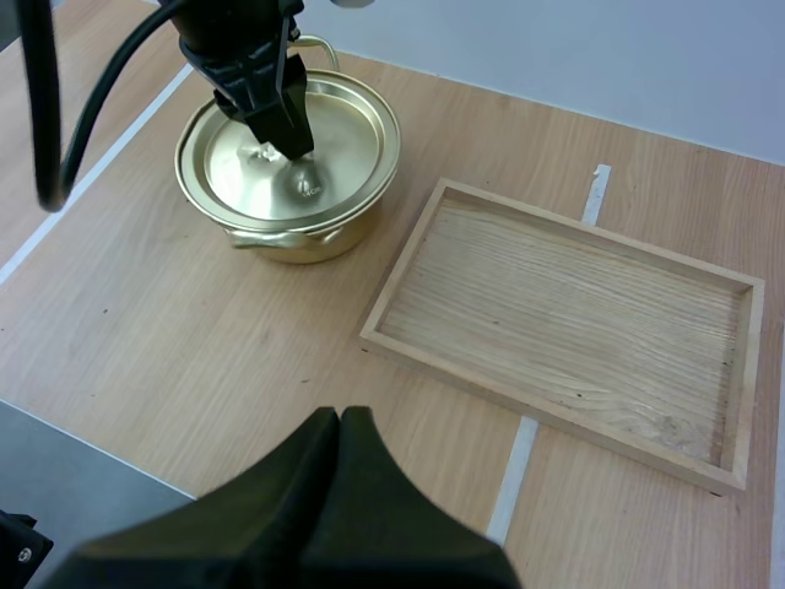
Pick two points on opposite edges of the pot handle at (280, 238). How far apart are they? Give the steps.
Actual span ~ 7.4 cm
Edges: (231, 240), (336, 236)
Apparent span = sqrt((336 - 231)**2 + (240 - 236)**2) = 105 px
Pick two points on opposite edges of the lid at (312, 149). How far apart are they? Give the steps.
Actual span ~ 16.6 cm
Edges: (184, 190), (396, 124)
Apparent span = sqrt((396 - 184)**2 + (190 - 124)**2) = 222 px
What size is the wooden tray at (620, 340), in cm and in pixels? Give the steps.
Actual span ~ 26.1 cm
Edges: (404, 250), (753, 392)
Apparent span = sqrt((753 - 404)**2 + (392 - 250)**2) = 377 px
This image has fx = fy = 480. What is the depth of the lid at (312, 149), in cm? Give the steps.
Depth = focal length * actual span / apparent span = 480 * 16.6 / 222 = 35.9 cm
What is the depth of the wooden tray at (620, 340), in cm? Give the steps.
Depth = focal length * actual span / apparent span = 480 * 26.1 / 377 = 33.2 cm
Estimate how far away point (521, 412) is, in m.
0.332
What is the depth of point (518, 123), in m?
0.464
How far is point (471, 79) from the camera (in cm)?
48.7
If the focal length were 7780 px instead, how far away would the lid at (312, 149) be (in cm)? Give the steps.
Depth = focal length * actual span / apparent span = 7780 * 16.6 / 222 = 581.7 cm
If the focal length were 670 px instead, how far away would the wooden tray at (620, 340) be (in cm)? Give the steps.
Depth = focal length * actual span / apparent span = 670 * 26.1 / 377 = 46.4 cm
